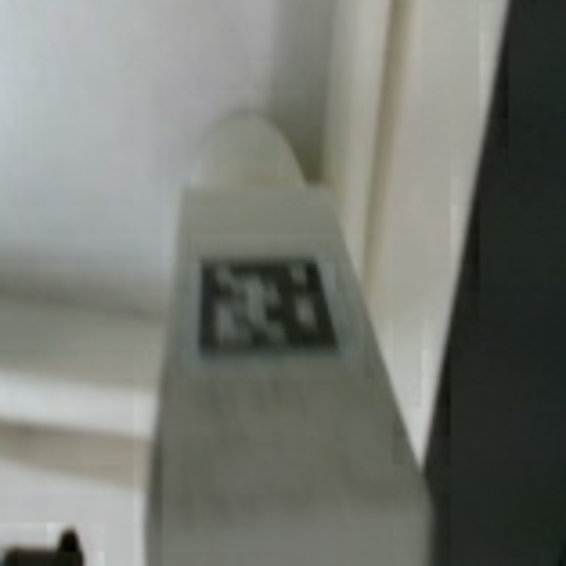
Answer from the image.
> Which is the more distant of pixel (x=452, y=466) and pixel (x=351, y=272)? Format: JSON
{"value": "pixel (x=452, y=466)"}
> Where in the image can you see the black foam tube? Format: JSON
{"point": null}
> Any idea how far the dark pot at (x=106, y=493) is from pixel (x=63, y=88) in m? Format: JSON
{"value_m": null}
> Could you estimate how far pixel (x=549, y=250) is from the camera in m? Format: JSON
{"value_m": 0.167}
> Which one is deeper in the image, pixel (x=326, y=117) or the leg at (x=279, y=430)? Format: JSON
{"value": "pixel (x=326, y=117)"}
